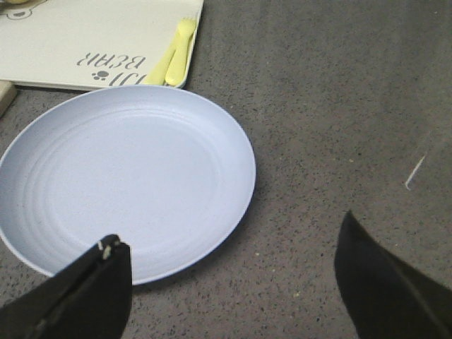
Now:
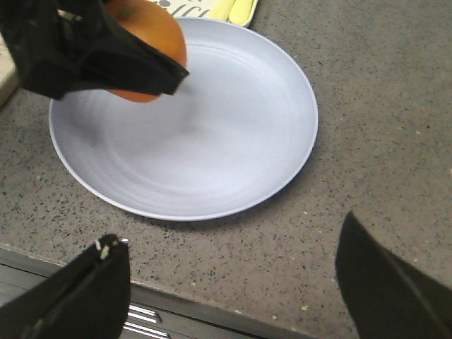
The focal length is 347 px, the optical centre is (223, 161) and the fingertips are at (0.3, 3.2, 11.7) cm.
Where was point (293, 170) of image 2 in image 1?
[239, 213]
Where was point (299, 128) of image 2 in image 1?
[240, 173]
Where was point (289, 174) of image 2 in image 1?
[236, 218]
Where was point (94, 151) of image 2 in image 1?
[41, 228]
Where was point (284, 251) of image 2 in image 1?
[241, 297]
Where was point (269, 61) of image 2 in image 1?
[205, 116]
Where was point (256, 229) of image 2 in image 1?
[211, 279]
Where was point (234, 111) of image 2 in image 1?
[178, 167]
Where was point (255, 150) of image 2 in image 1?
[202, 200]
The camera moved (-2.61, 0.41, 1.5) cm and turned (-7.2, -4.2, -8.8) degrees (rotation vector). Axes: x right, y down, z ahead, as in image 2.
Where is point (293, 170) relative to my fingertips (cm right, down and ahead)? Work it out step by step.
In image 1: (239, 213)
Lens distortion: small
Corrected for the turn = (239, 213) rotated by (7.2, 4.2, 8.8) degrees = (259, 173)
Parallax in x = 259 - 293 = -34 px
Pixels from centre = 259 - 223 = 36 px
Depth = (focal length × move right - pixels from centre × move ahead) / parallax = (347 × (-2.61) - 36 × 1.5) / (-34) = (-905.67 - 54) / (-34) = -959.67 / (-34) = 28.2 cm
Right of the camera = (x - centre x) × depth / focal length = (293 - 223) × 28.2 / 347 = 5.7 cm
Down from the camera = (y - centre y) × depth / focal length = (170 - 161) × 28.2 / 347 = 0.7 cm
Offset = (right, down, depth) - fingertips = (5.7, 0.7, 28.2) - (0.3, 3.2, 11.7) = (5.4, -2.5, 16.5) cm
Between the fingers? no
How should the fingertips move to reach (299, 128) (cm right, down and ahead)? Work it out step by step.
In image 1: (240, 173)
Lens distortion: small
Corrected for the turn = (240, 173) rotated by (7.2, 4.2, 8.8) degrees = (267, 134)
Parallax in x = 267 - 299 = -32 px
Pixels from centre = 267 - 223 = 44 px
Depth = (focal length × move right - pixels from centre × move ahead) / parallax = (347 × (-2.61) - 44 × 1.5) / (-32) = (-905.67 - 66) / (-32) = -971.67 / (-32) = 30.4 cm
Right of the camera = (x - centre x) × depth / focal length = (299 - 223) × 30.4 / 347 = 6.7 cm
Down from the camera = (y - centre y) × depth / focal length = (128 - 161) × 30.4 / 347 = -2.9 cm
Offset = (right, down, depth) - fingertips = (6.7, -2.9, 30.4) - (0.3, 3.2, 11.7) = (6.4, -6.1, 18.7) cm
Between the fingers? no
